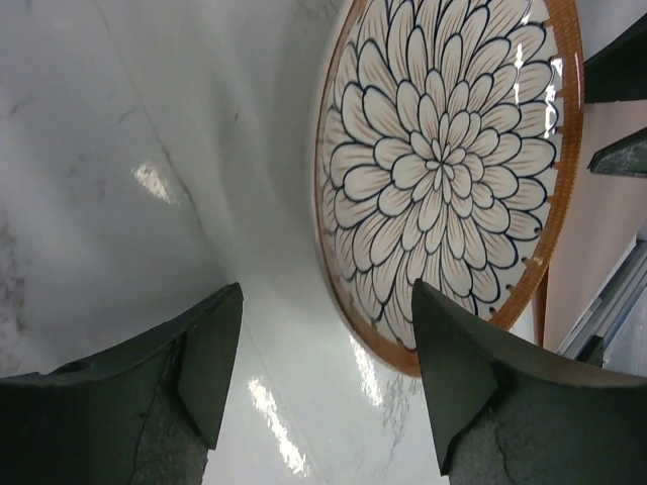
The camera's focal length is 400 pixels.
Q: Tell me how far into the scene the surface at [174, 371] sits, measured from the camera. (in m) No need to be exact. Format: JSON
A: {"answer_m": 0.09}
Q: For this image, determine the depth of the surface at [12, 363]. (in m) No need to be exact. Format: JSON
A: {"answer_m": 0.11}
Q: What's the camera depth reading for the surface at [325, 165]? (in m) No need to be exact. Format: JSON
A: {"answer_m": 0.15}
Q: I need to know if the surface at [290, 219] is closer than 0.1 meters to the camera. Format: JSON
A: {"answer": false}
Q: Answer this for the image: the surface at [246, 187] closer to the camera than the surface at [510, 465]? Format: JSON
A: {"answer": false}
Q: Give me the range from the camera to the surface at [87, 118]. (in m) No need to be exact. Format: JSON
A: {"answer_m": 0.11}
